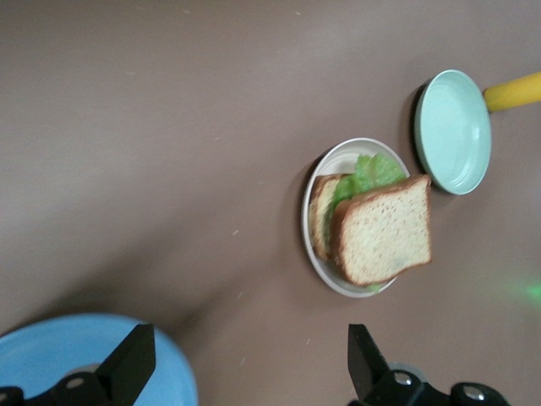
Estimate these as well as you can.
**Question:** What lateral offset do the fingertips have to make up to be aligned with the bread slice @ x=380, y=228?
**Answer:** right by 132 millimetres

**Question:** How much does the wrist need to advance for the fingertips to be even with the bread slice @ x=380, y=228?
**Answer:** 209 millimetres

